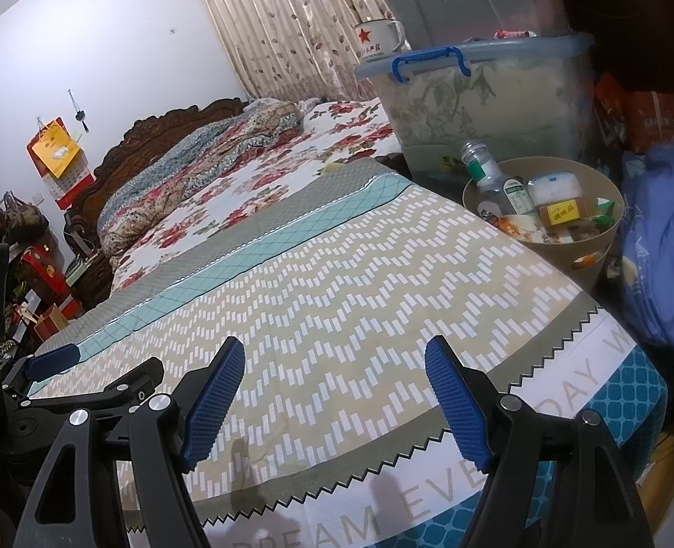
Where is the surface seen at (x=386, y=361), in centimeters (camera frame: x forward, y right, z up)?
(20.9, 3.5, -6.2)

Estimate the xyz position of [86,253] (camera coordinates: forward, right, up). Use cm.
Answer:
(168.9, -186.6, 14.5)

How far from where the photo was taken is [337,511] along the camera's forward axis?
13.4cm

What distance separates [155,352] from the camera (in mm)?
313

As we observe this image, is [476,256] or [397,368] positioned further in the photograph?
[476,256]

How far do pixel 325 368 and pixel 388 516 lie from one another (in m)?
0.120

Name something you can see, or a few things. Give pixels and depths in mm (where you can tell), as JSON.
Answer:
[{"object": "zigzag-patterned cloth", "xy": [359, 266], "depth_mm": 306}, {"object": "bed", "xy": [255, 182]}, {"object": "beige bin", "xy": [601, 242]}, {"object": "lidded storage box", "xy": [477, 98], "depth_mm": 409}, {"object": "red-star mug", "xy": [379, 39], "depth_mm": 476}, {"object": "yellow-labelled box", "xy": [564, 210], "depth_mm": 267}]

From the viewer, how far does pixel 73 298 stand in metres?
1.476

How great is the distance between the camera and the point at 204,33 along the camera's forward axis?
1772mm

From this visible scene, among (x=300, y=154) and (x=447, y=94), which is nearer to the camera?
(x=447, y=94)

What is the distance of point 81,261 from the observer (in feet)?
5.034

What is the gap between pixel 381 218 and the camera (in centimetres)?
37.2

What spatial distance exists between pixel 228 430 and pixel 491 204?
365 mm

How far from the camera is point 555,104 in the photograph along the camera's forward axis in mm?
323

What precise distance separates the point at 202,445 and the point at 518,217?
0.356 metres

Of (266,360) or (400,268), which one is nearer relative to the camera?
(266,360)

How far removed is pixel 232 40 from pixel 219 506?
106.36 inches

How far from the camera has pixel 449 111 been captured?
18.68 inches
